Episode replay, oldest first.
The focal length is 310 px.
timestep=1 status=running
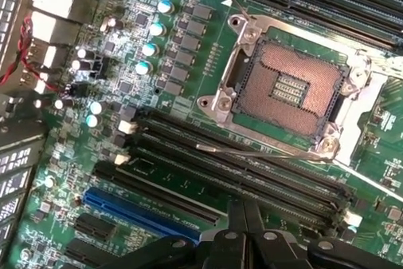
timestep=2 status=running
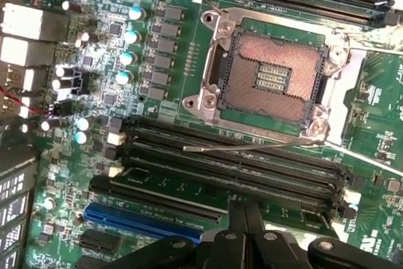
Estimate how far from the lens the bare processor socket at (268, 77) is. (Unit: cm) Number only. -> 20.0
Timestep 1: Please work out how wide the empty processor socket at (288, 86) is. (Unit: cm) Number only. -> 5.9
